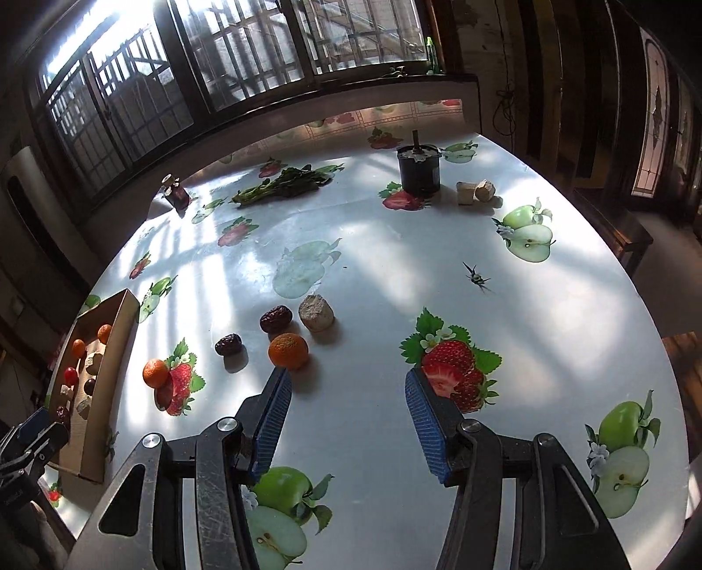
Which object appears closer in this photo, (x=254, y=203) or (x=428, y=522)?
(x=428, y=522)

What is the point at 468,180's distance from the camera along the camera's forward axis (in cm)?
34.9

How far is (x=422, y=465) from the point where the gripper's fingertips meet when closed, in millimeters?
88

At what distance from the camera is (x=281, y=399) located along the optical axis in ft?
0.31

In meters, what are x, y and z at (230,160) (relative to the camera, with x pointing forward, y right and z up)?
(0.594, -0.310, 0.379)

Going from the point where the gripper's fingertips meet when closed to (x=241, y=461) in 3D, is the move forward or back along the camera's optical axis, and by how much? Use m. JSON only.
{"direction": "back", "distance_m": 0.069}

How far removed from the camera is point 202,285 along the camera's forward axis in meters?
0.33

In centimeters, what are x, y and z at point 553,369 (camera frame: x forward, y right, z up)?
(16.0, 16.0, -5.2)

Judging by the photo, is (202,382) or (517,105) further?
(517,105)

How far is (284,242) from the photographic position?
341 mm

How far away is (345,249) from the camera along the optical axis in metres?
0.30

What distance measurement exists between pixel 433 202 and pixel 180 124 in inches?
64.48

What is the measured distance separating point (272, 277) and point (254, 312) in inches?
1.98

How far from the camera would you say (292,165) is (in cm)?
53.7

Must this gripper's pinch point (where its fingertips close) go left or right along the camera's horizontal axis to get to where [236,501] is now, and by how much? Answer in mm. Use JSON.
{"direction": "left", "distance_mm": 27}

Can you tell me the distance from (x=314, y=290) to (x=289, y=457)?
161 mm

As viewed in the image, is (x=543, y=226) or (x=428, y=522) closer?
(x=428, y=522)

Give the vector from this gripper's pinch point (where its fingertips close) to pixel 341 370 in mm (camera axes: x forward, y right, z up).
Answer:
(80, -5, -17)

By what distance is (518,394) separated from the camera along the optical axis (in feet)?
0.52

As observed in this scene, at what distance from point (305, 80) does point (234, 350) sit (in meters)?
1.33

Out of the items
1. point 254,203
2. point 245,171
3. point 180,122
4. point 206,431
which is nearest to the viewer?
point 206,431

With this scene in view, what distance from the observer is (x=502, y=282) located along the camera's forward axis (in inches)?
8.83

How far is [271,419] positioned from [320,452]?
0.11 metres

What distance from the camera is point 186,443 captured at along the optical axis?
64mm

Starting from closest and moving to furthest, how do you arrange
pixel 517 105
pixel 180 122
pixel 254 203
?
pixel 254 203
pixel 517 105
pixel 180 122

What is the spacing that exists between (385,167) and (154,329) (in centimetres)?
44.8

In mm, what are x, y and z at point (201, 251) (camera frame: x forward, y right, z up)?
(390, -239, 85)
